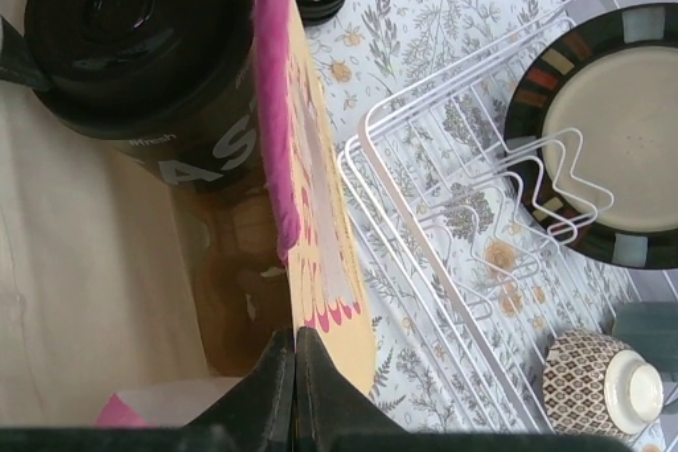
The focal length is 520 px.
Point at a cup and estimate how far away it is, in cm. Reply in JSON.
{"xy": [602, 389], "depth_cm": 45.0}
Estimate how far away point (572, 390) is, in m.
0.463
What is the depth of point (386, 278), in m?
0.461
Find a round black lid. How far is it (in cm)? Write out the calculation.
Location: (130, 28)
Edges: (25, 33), (238, 33)
Apparent size = 238 - 25 = 213 px
True size: about 7.5 cm
Distance from the camera = focal length * true size / apparent size = 520 * 7.5 / 213 = 18.3 cm
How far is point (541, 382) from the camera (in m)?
0.513
